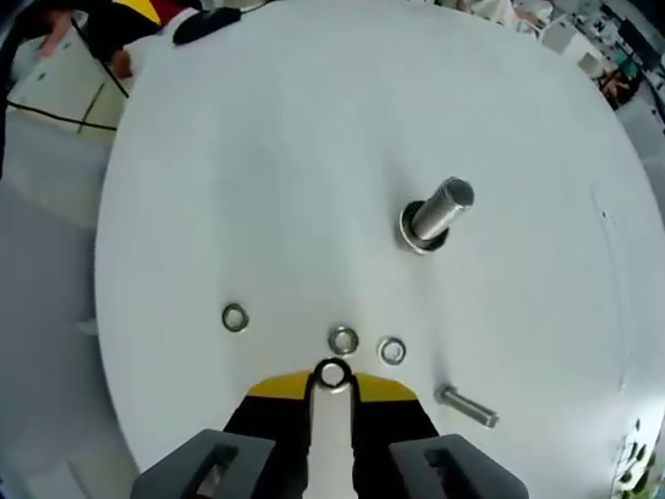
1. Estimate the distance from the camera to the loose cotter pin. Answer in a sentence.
I can't tell, because I don't see any loose cotter pin.
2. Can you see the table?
yes
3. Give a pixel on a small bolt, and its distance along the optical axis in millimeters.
(x=466, y=407), 116 mm
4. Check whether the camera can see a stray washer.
yes
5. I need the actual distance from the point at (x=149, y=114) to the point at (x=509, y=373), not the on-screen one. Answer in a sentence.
It's about 416 mm.
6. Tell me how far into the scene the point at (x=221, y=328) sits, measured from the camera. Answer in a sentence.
It's roughly 152 mm from the lens.
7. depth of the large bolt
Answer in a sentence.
I'd estimate 127 mm.
